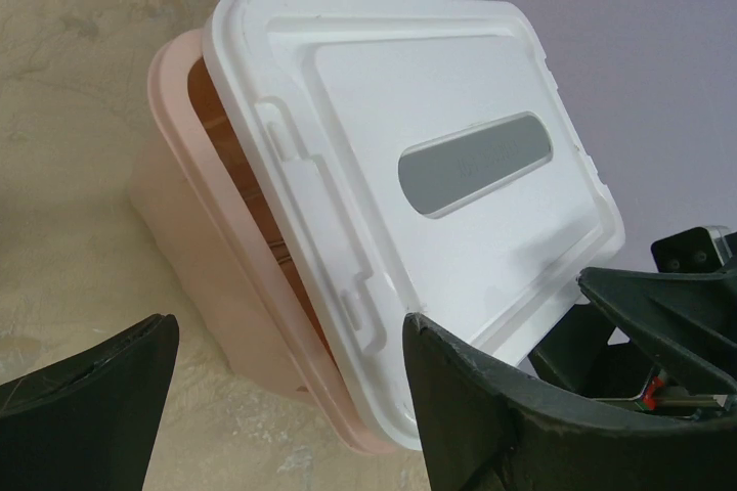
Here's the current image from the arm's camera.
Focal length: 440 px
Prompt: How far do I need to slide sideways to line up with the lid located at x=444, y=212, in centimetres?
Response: right: 7.5

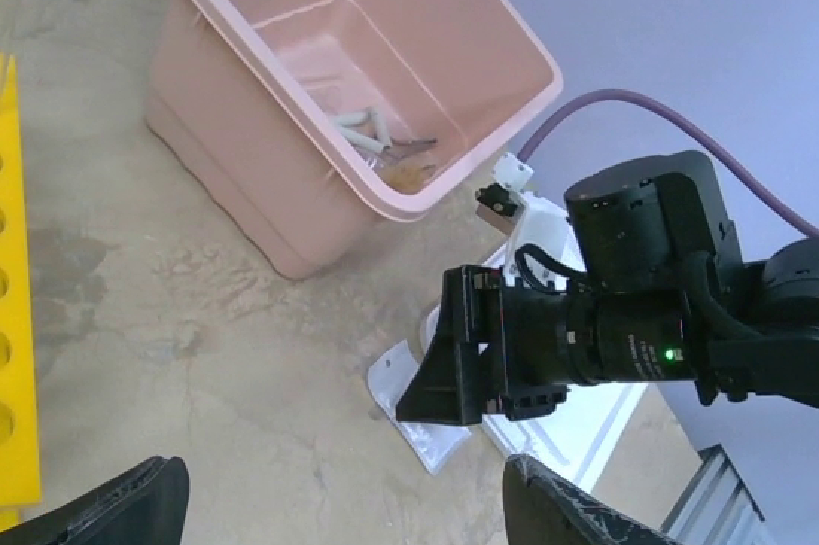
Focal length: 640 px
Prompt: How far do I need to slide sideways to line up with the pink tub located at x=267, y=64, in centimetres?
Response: left: 5.1

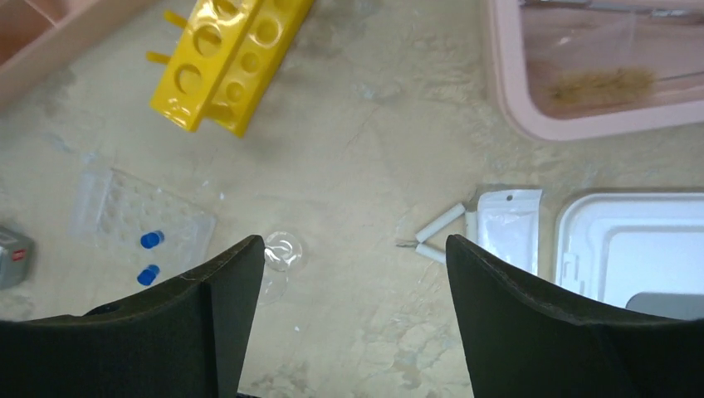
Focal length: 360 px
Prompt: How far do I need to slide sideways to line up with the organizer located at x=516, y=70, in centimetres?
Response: right: 8.6

